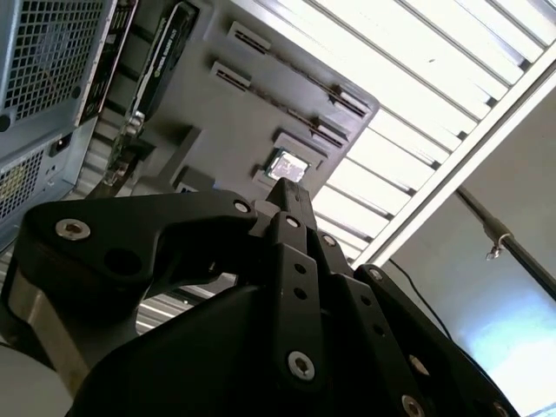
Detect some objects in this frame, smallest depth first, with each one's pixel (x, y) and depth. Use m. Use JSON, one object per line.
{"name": "metal computer case", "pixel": [49, 49], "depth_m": 0.207}
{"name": "black graphics card", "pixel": [177, 22], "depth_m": 0.240}
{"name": "black metal pole", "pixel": [498, 233], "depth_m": 0.533}

